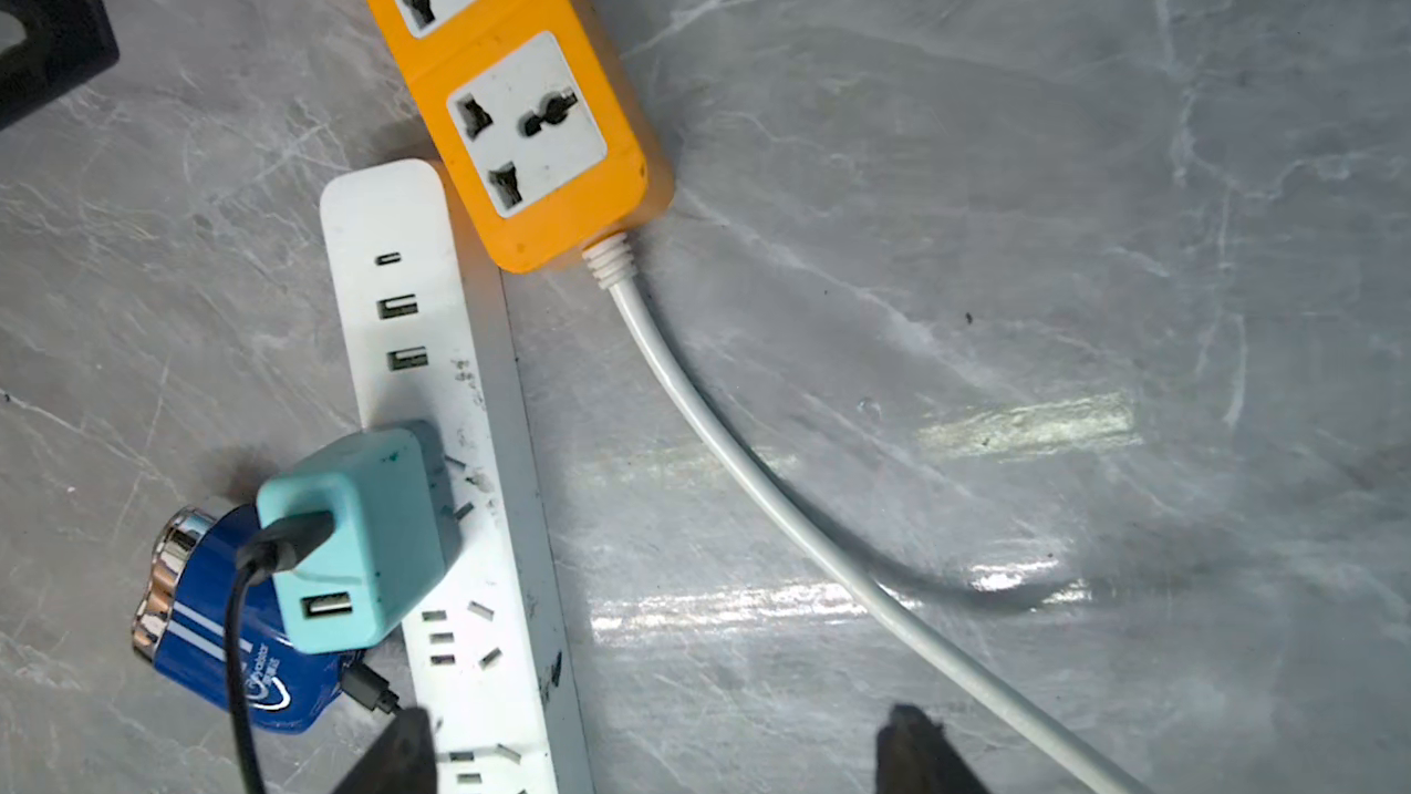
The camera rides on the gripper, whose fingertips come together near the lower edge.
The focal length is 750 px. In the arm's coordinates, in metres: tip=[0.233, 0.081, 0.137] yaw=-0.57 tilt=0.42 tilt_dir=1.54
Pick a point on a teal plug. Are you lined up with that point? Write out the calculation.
Teal plug: pixel (376, 567)
Going straight down, the gripper lands at: (758, 466)
Error right in the image ≈ -0.082 m
Error up in the image ≈ -0.011 m
Image right, in the arm's axes = (cos(yaw), sin(yaw)) = (cos(-0.57), sin(-0.57)) = (0.842, -0.540)
Image up, in the arm's axes = (-sin(yaw), cos(yaw)) = (0.540, 0.842)
Move = error right * image right + error up * image up = -0.082 * (0.842, -0.540) + (-0.011) * (0.540, 0.842) = (-0.075, 0.035) m
Target = tip + move = (0.233, 0.081) + (-0.075, 0.035) = (0.158, 0.116) m
Distance to move = sqrt((-0.075)^2 + 0.035^2) = 0.083 m
Lined up (within 0.02 m)? 0.083 >= 0.02, so no
